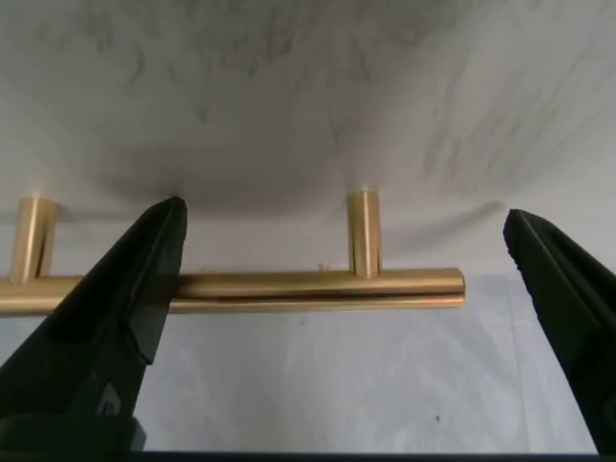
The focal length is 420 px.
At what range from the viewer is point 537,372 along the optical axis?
51.7cm

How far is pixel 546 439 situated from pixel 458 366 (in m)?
0.138

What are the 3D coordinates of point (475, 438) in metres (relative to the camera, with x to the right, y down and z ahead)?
(0.205, 0.253, 0.505)

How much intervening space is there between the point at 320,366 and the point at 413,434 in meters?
0.140

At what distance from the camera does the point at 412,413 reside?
507 mm

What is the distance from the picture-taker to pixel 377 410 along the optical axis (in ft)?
1.663

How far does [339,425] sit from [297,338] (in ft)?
0.379

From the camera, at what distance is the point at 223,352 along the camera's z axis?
514 millimetres

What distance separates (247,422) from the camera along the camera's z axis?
1.648 ft

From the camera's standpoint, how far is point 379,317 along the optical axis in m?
0.523

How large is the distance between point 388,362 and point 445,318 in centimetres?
9.1

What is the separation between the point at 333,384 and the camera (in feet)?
1.673

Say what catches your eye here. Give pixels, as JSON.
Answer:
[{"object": "bar handle", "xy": [294, 285]}]

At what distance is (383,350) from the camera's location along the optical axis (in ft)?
1.694

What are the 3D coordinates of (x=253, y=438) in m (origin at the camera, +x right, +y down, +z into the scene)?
(-0.065, 0.247, 0.501)
